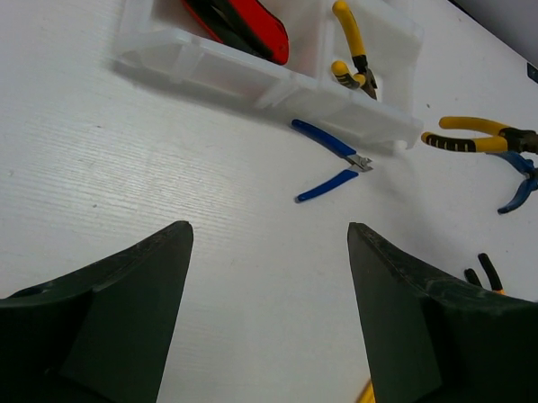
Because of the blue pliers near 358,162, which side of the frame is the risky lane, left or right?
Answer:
right
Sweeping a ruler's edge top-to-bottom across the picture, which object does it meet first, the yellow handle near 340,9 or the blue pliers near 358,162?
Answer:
the yellow handle
